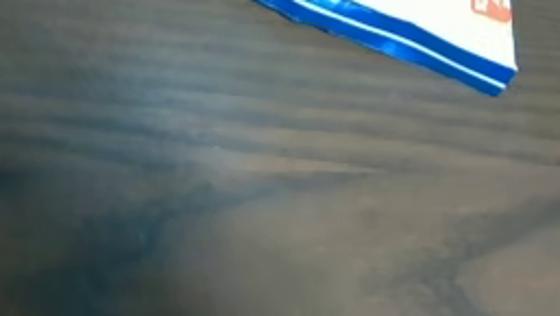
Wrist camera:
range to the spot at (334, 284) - 0.212 m
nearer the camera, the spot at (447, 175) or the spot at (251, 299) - The spot at (251, 299)
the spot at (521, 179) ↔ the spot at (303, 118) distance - 0.081 m
